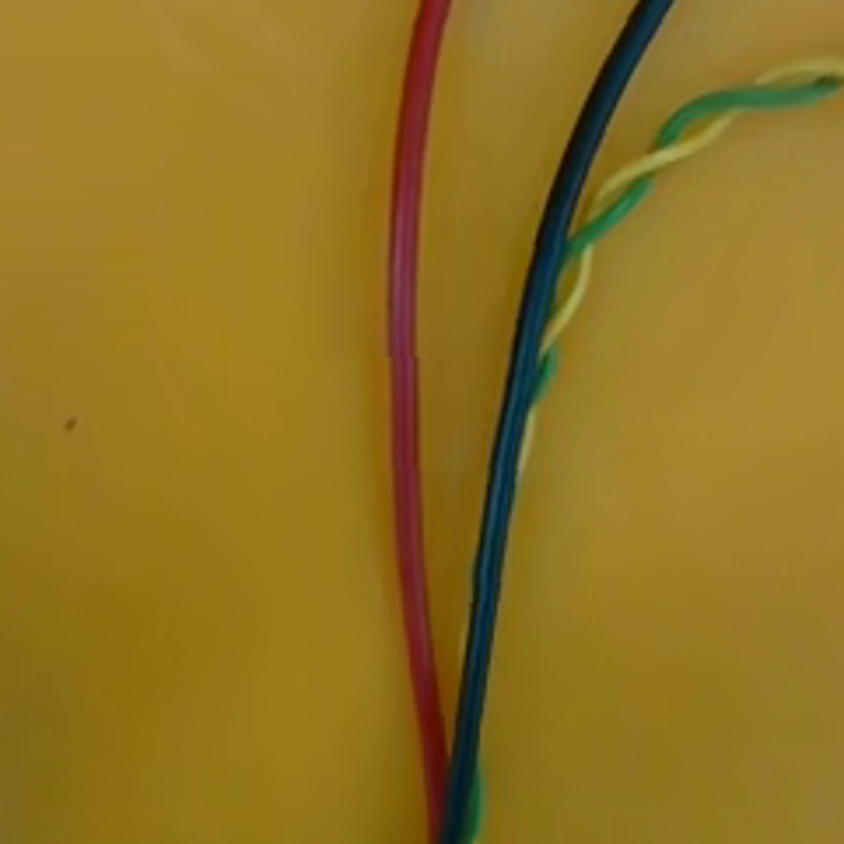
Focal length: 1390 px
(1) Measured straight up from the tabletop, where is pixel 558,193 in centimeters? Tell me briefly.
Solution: Its height is 0.0 cm.
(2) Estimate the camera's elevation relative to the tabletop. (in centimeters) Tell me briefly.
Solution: It's 9.5 cm up.
